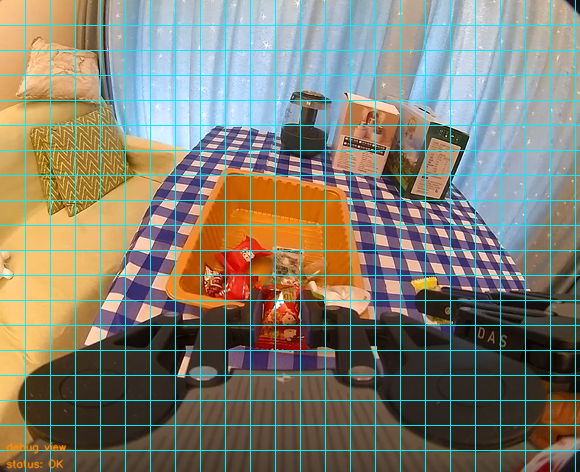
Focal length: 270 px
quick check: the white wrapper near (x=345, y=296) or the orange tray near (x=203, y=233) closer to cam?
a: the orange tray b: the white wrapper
b
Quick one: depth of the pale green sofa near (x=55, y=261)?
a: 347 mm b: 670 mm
b
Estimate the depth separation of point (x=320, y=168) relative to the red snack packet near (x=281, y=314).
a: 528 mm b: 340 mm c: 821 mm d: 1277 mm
a
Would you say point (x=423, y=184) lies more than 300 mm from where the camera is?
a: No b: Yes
b
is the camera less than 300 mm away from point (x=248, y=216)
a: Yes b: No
b
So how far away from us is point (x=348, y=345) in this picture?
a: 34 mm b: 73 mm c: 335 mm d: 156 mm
b
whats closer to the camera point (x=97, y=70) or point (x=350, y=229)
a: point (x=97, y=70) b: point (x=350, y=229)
b
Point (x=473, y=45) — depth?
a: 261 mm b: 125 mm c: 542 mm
c
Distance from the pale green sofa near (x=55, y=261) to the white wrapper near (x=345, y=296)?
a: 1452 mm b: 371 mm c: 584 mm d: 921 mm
d
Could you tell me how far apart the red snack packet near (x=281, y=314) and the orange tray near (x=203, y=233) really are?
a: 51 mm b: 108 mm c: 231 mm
c
